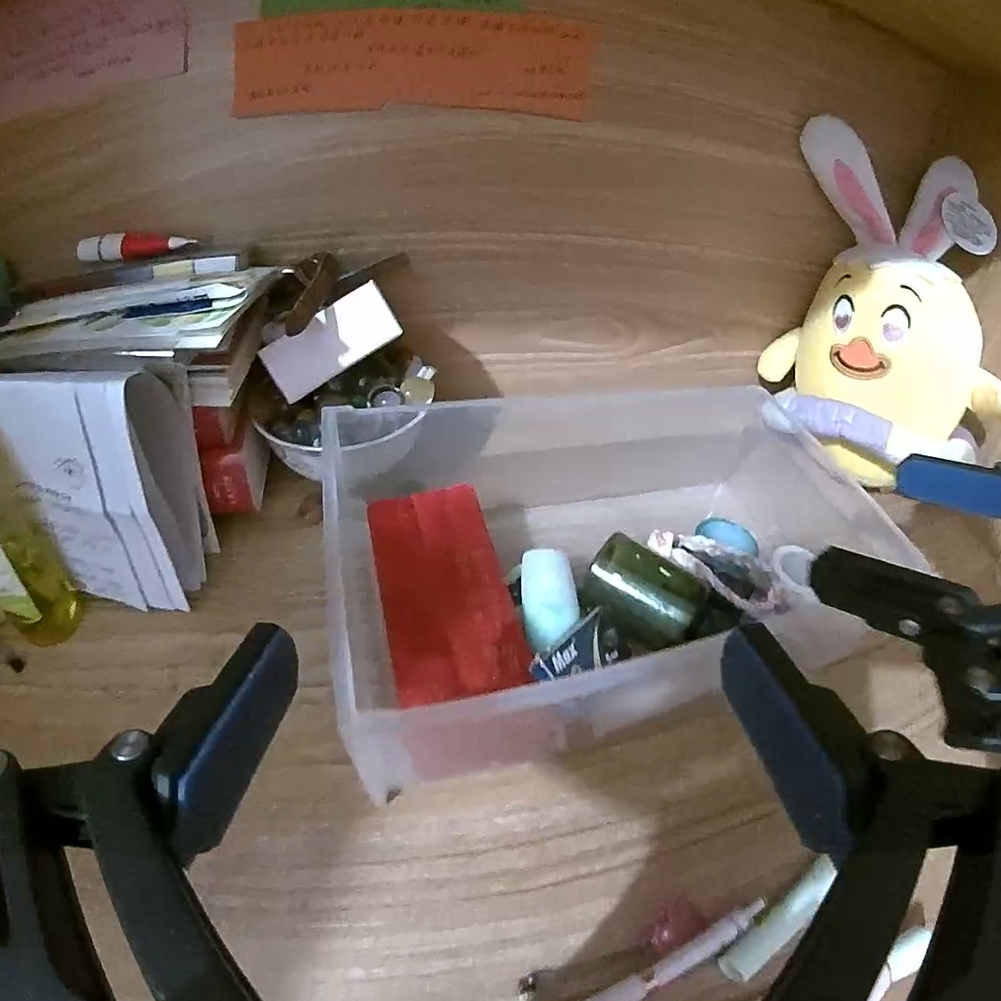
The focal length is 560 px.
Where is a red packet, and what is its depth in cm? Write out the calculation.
Pixel: (444, 589)
Edge pixels: (381, 607), (506, 582)
Size in the image = sqrt((506 - 381)^2 + (607 - 582)^2) = 127 px
Real size ≈ 5.4 cm
Depth = focal length * real size / size in the image = 560 * 5.4 / 127 = 23.8 cm
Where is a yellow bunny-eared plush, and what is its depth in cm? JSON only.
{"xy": [891, 381], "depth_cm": 30.1}
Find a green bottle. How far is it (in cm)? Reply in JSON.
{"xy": [638, 589], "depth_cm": 23.0}
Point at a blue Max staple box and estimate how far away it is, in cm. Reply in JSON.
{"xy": [575, 657], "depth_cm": 20.9}
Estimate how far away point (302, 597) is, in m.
0.26
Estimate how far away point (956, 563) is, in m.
0.31
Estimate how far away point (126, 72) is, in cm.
19.7
